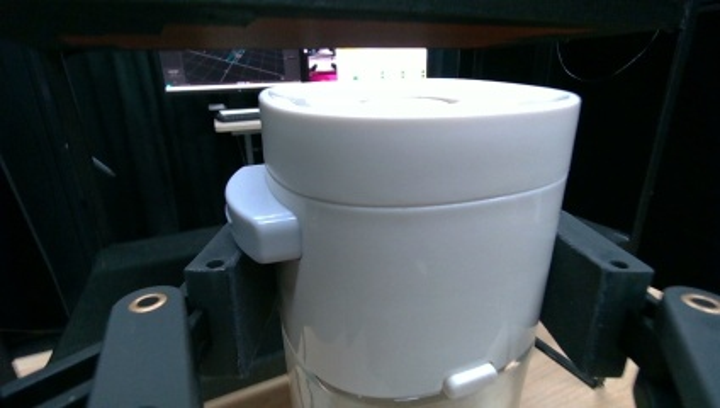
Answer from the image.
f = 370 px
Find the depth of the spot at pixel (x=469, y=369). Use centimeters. 7.0 centimeters
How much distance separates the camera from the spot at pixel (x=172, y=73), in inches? 59.9 inches
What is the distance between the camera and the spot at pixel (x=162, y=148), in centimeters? 178.2 centimeters
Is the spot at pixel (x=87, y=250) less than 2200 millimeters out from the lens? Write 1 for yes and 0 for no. 1
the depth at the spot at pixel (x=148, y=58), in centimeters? 166.4 centimeters
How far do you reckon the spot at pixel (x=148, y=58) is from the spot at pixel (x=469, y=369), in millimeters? 1998 millimeters
